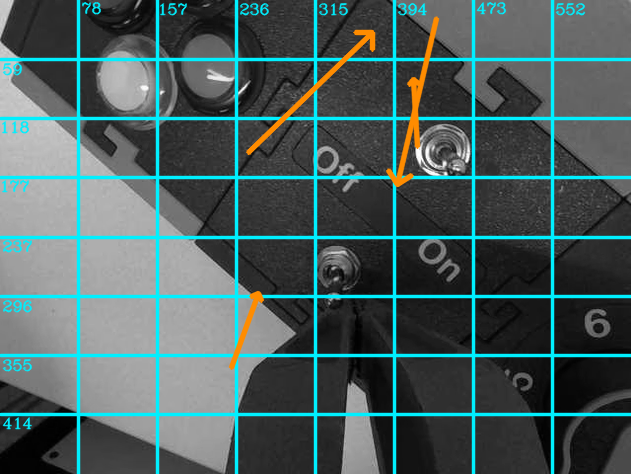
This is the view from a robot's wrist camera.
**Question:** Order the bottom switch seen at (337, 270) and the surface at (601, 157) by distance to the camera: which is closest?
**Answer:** the surface at (601, 157)

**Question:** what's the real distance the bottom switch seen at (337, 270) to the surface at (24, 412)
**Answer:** approx. 14.5 inches

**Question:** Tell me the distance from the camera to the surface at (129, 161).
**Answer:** approx. 6.6 inches

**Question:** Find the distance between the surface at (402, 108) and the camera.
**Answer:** approx. 5.2 inches

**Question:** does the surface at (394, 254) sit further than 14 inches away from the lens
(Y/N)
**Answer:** N

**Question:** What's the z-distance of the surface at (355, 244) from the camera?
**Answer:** approx. 5.8 inches

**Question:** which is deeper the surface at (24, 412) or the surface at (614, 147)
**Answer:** the surface at (24, 412)

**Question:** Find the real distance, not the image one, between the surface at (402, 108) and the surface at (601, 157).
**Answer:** approx. 2.4 inches

